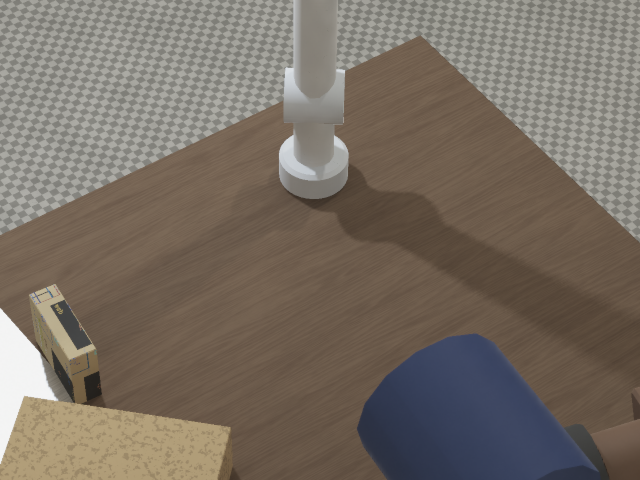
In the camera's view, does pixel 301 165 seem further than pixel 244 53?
No

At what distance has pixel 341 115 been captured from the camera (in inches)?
73.37

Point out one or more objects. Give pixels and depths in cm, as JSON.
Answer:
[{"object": "box", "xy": [65, 344], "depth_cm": 173.3}]

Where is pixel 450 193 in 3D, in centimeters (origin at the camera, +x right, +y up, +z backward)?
(13.2, 4.7, -195.5)

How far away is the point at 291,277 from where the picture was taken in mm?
1879

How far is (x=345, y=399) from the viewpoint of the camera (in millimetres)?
1783

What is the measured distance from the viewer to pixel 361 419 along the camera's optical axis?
124.3 cm

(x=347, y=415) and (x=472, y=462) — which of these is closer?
(x=472, y=462)

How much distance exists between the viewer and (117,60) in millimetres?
3011

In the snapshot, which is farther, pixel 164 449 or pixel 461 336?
pixel 164 449

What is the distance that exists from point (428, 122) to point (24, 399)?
1.828 ft

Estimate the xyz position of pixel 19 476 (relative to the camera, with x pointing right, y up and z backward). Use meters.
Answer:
(-0.257, -0.202, -1.650)

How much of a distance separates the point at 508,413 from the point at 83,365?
0.635m

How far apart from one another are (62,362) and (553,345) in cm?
46.1

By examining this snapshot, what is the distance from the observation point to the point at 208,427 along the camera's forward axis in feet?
5.532

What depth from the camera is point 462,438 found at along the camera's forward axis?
3.893 feet

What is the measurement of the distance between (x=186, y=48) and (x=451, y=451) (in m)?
1.917

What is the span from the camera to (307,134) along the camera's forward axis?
1895mm
